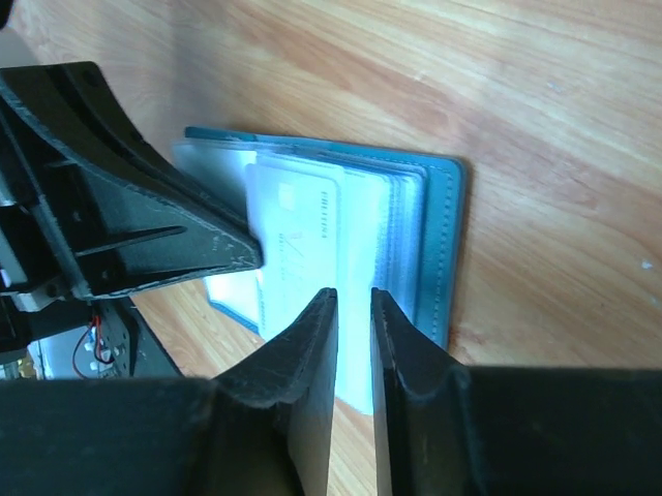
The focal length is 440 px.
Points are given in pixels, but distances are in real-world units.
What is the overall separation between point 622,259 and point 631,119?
0.112 ft

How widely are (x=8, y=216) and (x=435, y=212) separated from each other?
0.574 ft

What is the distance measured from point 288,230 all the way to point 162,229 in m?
0.06

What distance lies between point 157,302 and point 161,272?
0.527ft

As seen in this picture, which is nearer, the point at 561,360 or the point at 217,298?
the point at 561,360

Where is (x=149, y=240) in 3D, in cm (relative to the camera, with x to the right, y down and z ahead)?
(-8.0, -0.3, 20.0)

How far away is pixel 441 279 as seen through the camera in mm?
144

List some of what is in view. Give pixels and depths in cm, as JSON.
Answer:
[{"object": "pale sheet", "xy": [354, 373], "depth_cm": 17.5}]

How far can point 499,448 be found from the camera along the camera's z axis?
0.099ft

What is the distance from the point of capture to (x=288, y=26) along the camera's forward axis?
17.7 centimetres

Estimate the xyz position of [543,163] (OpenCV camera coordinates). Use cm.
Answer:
(5.7, -2.3, 11.6)

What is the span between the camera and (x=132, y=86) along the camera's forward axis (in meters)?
0.30

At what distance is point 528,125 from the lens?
117 millimetres

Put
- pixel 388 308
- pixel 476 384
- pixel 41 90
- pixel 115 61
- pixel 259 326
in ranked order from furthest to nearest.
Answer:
pixel 115 61, pixel 259 326, pixel 41 90, pixel 388 308, pixel 476 384

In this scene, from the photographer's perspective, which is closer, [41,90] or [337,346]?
[337,346]

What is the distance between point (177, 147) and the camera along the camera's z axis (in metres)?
0.24

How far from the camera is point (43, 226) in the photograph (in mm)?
195

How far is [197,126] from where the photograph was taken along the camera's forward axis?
0.24 meters
